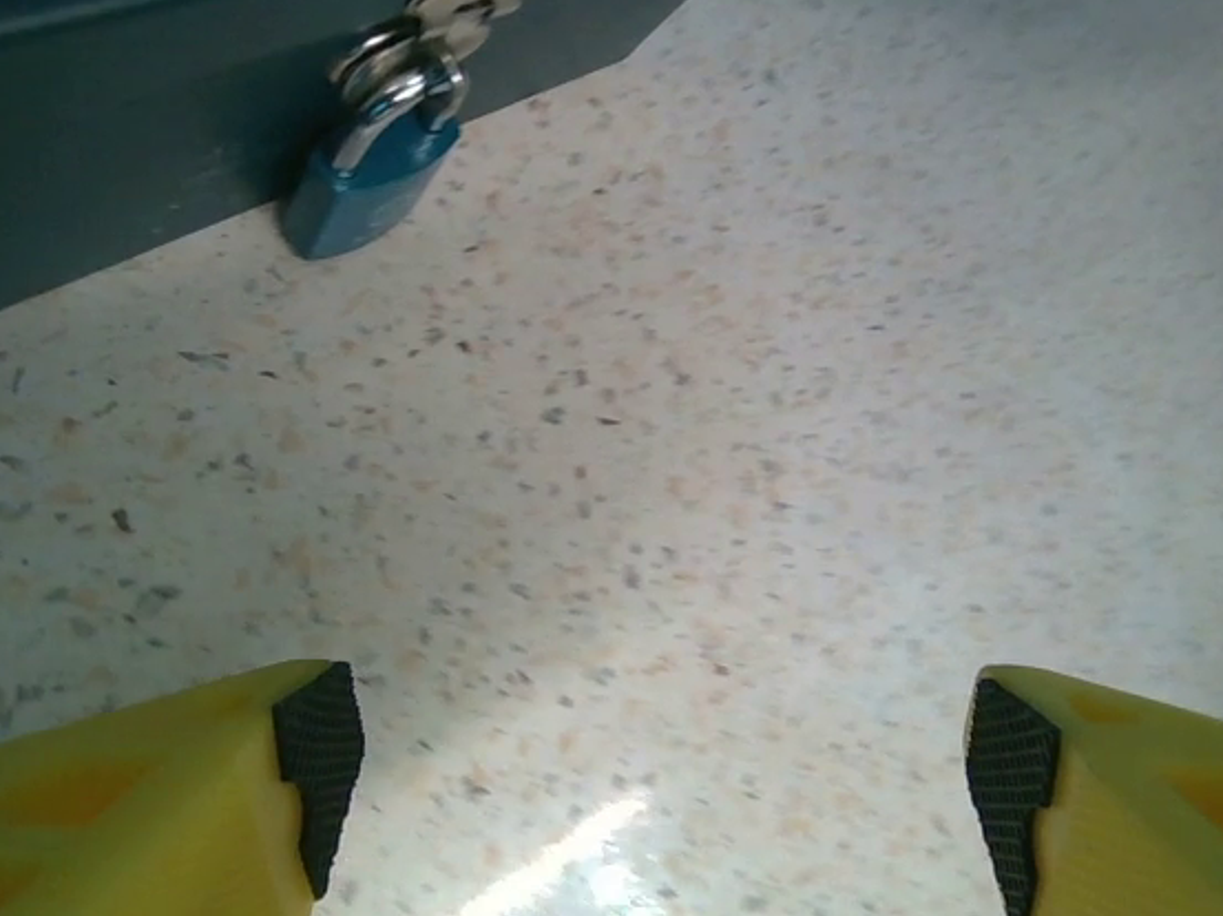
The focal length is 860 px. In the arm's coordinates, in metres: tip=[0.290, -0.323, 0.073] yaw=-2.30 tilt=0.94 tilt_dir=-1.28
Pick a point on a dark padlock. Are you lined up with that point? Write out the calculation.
Dark padlock: at (368, 173)
Spot straight below the gripper: (444, 685)
Error right in the picture ~ -0.029 m
Error up in the picture ~ 0.071 m
Picture right, in the arm's axes = (cos(yaw), sin(yaw)) = (cos(-2.30), sin(-2.30)) = (-0.666, -0.746)
Picture up, in the arm's axes = (-sin(yaw), cos(yaw)) = (0.746, -0.666)
Move = error right * picture right + error up * picture up = -0.029 * (-0.666, -0.746) + 0.071 * (0.746, -0.666) = (0.072, -0.026) m
New position = tip + move = (0.290, -0.323) + (0.072, -0.026) = (0.362, -0.349) m
Length of the move = sqrt(0.072**2 + (-0.026)**2) = 0.077 m
Lined up (within 0.02 m)? 0.077 >= 0.02, so no
